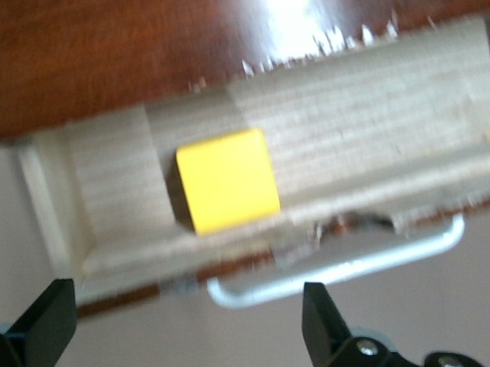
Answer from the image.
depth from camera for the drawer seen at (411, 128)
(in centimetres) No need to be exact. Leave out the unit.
27

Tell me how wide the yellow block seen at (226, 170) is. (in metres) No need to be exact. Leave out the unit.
0.05

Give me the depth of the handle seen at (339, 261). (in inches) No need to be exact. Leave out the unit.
10

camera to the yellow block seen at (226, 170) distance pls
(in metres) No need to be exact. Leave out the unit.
0.22

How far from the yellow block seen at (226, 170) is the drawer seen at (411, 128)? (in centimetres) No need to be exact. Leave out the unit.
14

